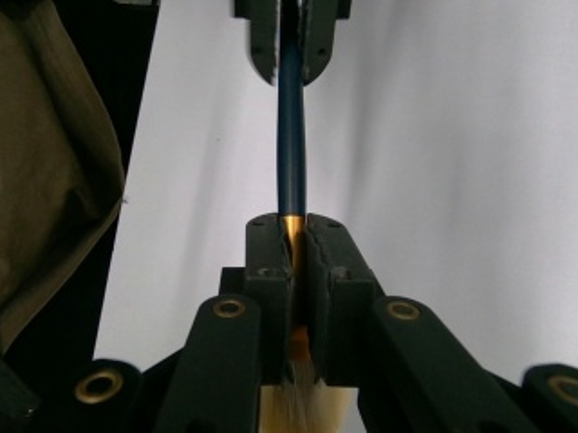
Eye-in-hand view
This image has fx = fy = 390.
Pixel (465, 44) and the pale bristles seen at (304, 406): which of them is farther from the lens? pixel (465, 44)
The gold ferrule seen at (291, 226) and pixel (382, 174): which of them is farther from the lens? pixel (382, 174)
Pixel (289, 85) and pixel (42, 98): which of them is farther from the lens? pixel (42, 98)
Looking at this photo, what's the depth of pixel (275, 105) in centimeters? Just the number. 21.1
How far into the scene is pixel (233, 103), counting from the camera in centimeters? Just the number. 21.1
